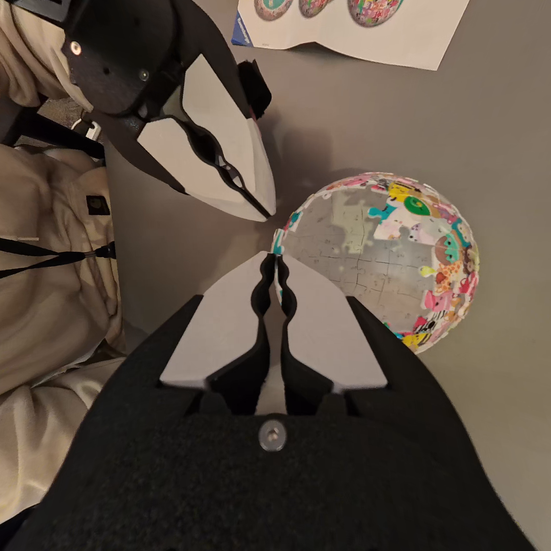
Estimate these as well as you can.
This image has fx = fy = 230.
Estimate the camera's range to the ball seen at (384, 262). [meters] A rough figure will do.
Roughly 0.11m
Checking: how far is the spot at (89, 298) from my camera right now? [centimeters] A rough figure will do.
Roughly 40cm
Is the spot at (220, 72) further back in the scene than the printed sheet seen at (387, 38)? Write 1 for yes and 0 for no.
0
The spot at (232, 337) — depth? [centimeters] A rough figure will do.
Roughly 8cm
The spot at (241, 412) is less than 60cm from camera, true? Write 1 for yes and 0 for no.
1
